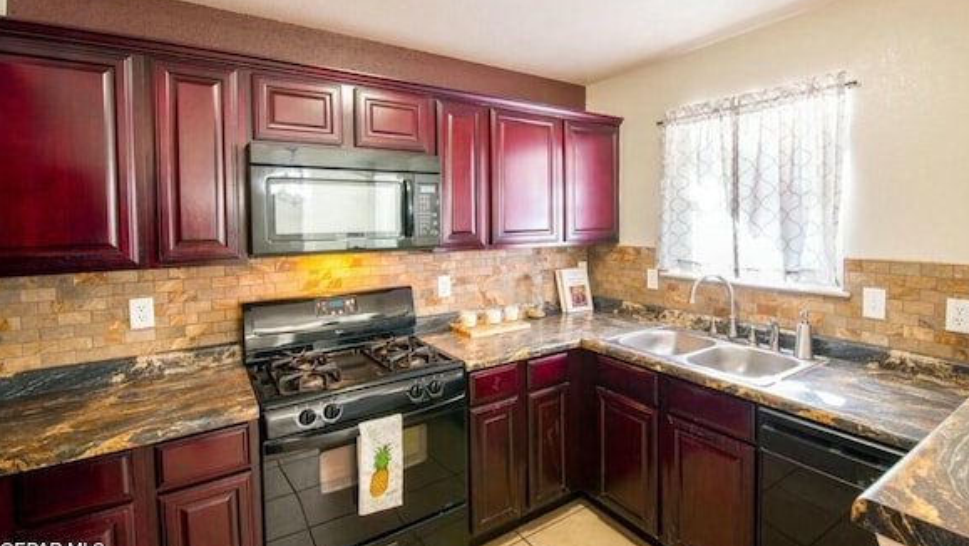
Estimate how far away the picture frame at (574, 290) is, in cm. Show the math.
Opposite edges: (570, 267), (578, 313)
Physical size ≈ 32.4 cm
Size in the image = √((578 - 570)² + (313 - 267)²) = 47 px
Focal length ≈ 470 px
Depth = focal length · physical size / size in the image = 470 · 32.4 / 47 = 324.0 cm
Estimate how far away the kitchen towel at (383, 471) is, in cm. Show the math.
Opposite edges: (379, 418), (380, 512)
Physical size ≈ 37.5 cm
Size in the image = √((380 - 379)² + (512 - 418)²) = 94 px
Depth = focal length · physical size / size in the image = 470 · 37.5 / 94 = 187.5 cm
